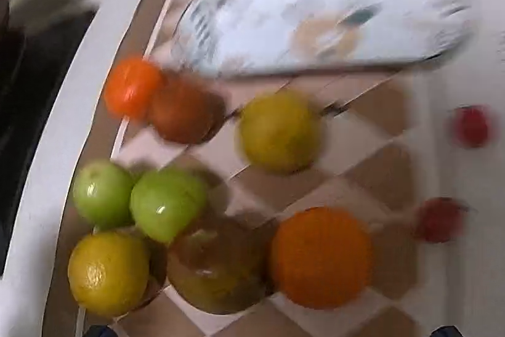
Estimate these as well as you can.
Query: Suppose someone at the camera is told the yellow citrus is leftward of the brownish fruit near <217, 268>. Were they told the truth?
Result: Yes
Query: Is the yellow citrus neither right of the centre nor in the exact middle of the photo?
Result: Yes
